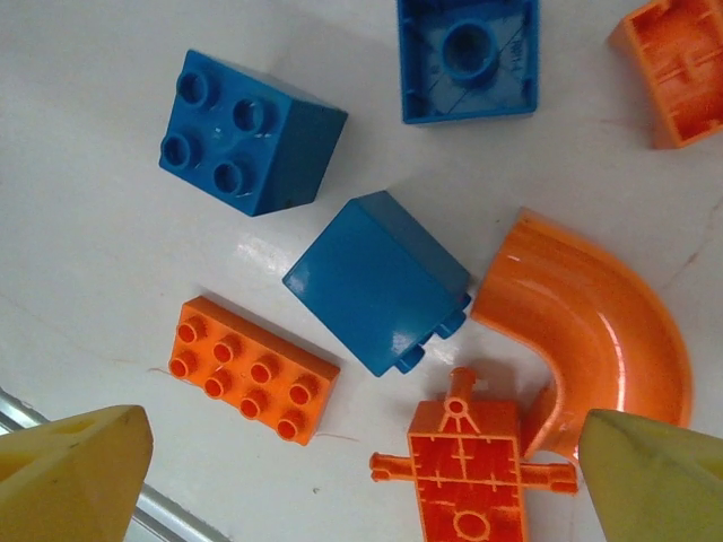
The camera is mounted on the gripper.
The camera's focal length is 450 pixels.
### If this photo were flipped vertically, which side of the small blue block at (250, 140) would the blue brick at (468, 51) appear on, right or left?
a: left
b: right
b

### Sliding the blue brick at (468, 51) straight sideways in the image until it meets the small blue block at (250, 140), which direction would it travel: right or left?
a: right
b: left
b

